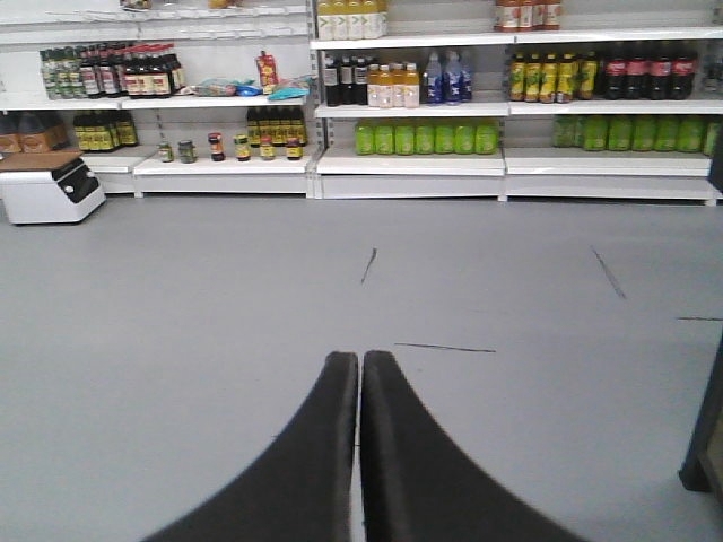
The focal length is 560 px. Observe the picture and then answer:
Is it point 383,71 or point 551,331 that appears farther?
point 383,71

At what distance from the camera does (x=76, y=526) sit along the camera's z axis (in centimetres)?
117.8

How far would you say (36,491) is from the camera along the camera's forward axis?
4.143 feet

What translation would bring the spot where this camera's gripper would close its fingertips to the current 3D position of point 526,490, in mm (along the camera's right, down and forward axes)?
(365, 477, 1088)

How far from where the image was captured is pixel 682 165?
252.9cm

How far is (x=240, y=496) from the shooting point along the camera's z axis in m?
0.067

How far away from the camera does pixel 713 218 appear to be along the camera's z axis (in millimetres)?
2392

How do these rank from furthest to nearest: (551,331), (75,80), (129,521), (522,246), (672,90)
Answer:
1. (75,80)
2. (672,90)
3. (522,246)
4. (551,331)
5. (129,521)

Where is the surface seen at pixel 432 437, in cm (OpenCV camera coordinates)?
(1.1, 2.8, 8.4)

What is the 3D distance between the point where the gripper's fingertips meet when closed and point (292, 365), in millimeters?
1543

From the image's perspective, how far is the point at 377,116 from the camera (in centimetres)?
279.0

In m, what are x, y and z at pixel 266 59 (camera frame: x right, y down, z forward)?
(-0.465, -1.002, 2.874)

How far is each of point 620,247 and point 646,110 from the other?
0.709 metres

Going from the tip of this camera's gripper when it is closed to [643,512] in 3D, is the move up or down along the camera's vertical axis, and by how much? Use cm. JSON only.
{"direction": "down", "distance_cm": 49.6}

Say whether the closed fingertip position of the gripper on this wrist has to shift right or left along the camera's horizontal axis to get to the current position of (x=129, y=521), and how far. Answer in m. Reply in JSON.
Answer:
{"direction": "left", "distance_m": 0.476}

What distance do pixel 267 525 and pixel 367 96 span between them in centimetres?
274.6

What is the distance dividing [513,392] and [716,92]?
2.026 metres

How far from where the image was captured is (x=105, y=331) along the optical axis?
1828 millimetres

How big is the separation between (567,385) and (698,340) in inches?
18.62

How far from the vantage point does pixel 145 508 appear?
1211mm

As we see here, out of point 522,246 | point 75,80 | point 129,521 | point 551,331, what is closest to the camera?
point 129,521

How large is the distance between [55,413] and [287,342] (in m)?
0.641

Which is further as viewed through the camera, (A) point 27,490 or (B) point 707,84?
(B) point 707,84

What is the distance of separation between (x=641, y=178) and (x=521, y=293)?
1.060 meters

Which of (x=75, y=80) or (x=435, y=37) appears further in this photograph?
(x=75, y=80)

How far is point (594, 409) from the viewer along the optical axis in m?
1.413

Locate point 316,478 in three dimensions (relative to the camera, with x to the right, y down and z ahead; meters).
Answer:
(-0.005, 0.028, 0.071)
